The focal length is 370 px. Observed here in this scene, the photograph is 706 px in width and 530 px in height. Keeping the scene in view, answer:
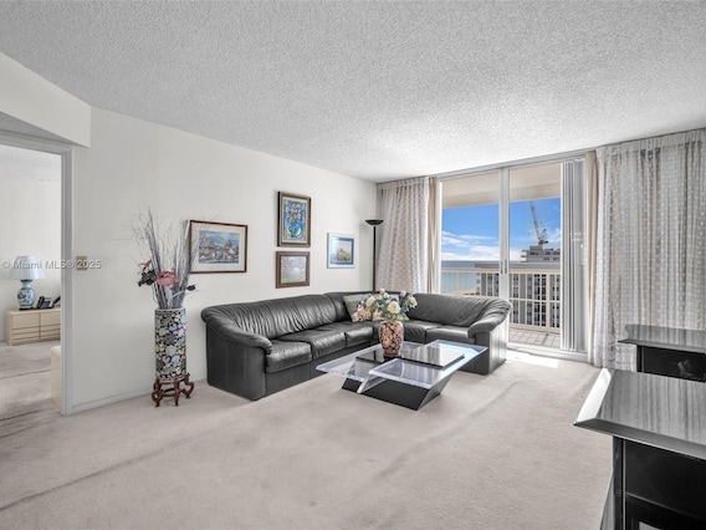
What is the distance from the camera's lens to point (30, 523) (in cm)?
173

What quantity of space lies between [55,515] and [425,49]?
3304mm

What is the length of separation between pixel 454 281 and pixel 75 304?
5226mm

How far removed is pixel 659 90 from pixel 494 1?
195 cm

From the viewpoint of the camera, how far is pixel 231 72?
2.56 m

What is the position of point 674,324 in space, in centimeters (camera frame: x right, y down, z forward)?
(334, 62, 394)

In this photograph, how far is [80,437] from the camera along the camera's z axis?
2.58 meters

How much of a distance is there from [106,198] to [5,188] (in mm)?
4080

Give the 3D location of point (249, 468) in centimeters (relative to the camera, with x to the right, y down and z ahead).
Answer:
(-64, 125, 223)

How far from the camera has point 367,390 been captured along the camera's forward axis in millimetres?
3455

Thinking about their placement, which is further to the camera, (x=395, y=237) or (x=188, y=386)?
(x=395, y=237)

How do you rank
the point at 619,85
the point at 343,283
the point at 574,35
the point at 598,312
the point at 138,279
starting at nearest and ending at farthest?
the point at 574,35 → the point at 619,85 → the point at 138,279 → the point at 598,312 → the point at 343,283

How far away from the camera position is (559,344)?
5.09m

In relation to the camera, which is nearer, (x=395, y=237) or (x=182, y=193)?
(x=182, y=193)

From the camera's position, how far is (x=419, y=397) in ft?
10.5

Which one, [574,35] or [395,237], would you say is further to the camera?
[395,237]

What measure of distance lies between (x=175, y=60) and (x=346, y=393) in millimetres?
3028

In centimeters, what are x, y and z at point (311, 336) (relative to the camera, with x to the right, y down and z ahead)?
(-47, 80, 405)

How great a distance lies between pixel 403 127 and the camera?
3.67 m

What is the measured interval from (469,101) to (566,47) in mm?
839

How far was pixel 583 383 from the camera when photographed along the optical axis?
12.8 ft

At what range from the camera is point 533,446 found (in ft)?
8.51

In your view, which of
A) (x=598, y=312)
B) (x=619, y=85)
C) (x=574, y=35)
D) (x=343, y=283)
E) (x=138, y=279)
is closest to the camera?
(x=574, y=35)
